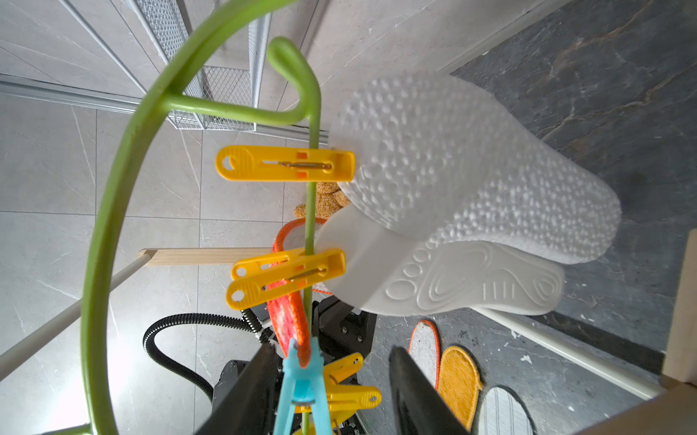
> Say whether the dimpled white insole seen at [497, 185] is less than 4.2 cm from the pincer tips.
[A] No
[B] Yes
[A]
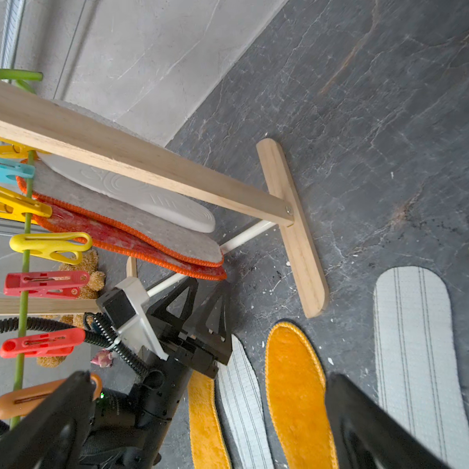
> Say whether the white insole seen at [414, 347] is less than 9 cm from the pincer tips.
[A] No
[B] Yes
[A]
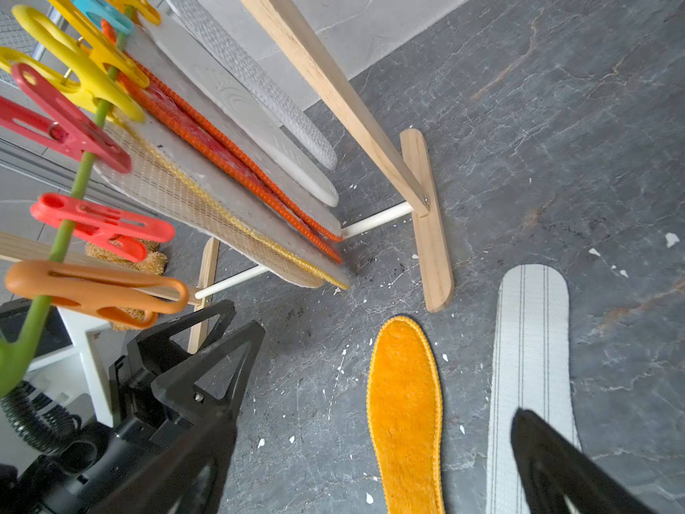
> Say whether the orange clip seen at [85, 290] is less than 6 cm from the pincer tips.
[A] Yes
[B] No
[B]
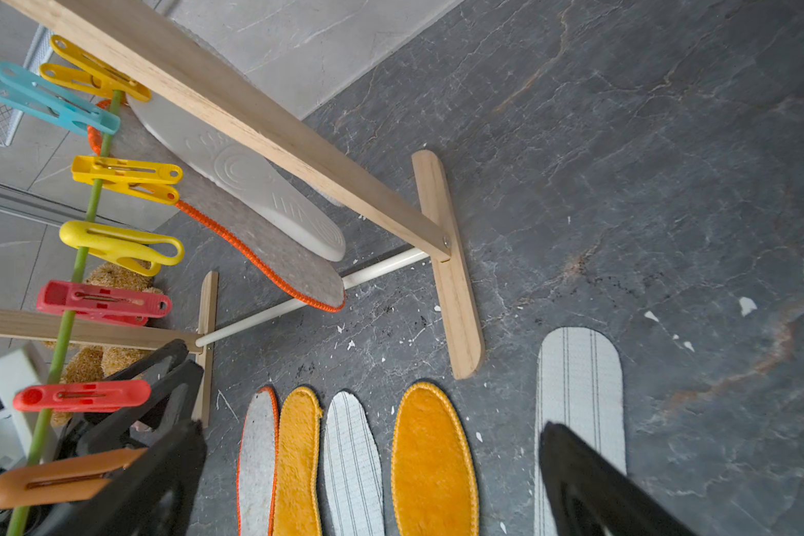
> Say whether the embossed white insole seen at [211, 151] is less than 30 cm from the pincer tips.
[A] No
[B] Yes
[B]
